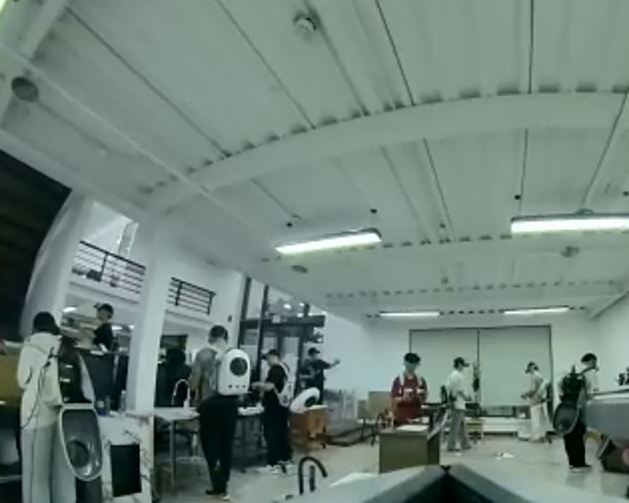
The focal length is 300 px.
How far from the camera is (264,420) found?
3.546 m

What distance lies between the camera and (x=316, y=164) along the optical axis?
246.3cm

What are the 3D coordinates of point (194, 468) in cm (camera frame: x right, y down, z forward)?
(-163.6, 244.2, 322.1)

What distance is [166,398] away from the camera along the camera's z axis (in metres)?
3.255

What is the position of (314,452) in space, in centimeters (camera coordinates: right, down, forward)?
(-20.0, 307.4, 421.8)

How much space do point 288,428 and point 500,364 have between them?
349.4cm

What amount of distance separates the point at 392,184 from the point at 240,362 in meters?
2.205

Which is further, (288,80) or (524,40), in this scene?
(288,80)

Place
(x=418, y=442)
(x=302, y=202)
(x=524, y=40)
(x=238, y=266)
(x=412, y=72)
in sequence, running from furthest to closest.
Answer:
1. (x=238, y=266)
2. (x=302, y=202)
3. (x=418, y=442)
4. (x=412, y=72)
5. (x=524, y=40)

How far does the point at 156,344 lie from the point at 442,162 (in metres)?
3.106

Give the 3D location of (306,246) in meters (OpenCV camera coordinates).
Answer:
(-0.080, -0.050, 3.102)

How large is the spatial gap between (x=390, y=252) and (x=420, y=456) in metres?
2.271

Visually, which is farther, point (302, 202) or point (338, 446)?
point (338, 446)

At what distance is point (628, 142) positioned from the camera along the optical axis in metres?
1.291

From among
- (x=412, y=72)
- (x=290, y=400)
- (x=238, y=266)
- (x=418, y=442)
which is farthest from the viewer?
(x=238, y=266)

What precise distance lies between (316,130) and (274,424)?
324.6 cm

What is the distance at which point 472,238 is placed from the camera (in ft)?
9.888

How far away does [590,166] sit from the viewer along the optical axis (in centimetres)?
162.7

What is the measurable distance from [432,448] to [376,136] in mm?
2645

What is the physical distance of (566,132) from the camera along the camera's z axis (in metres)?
1.491

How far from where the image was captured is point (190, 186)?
9.203ft

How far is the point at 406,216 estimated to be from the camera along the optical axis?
114.43 inches
